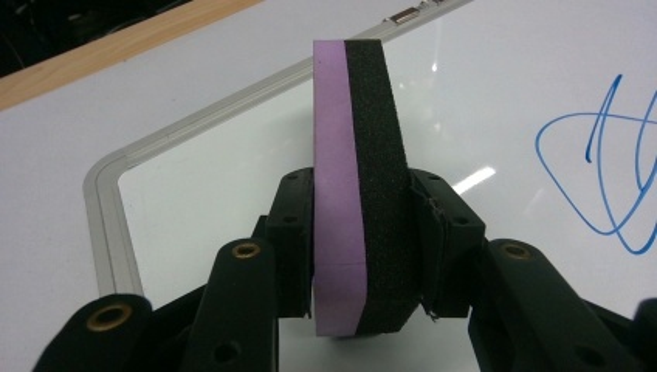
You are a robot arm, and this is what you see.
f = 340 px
**Question:** where is the purple eraser at column 341, row 268 relative to the purple-and-black foam eraser block at column 368, row 272 in camera left/right, up/down, forward/back terms? [mm] Roughly is fine.
**Answer:** Left 6mm, then up 1mm, then forward 0mm.

**Question:** With respect to the blue scribble, is the purple eraser on the right or the left as seen in the photo?
Options: left | right
**Answer:** left

**Question:** which direction in depth does the blue scribble travel to get to the purple eraser: farther from the camera or closer to it?
Options: farther | closer
**Answer:** closer

**Question:** At a 50mm opening, is the purple-and-black foam eraser block at column 368, row 272 too wide for the gripper fingers?
Options: No | Yes
**Answer:** No

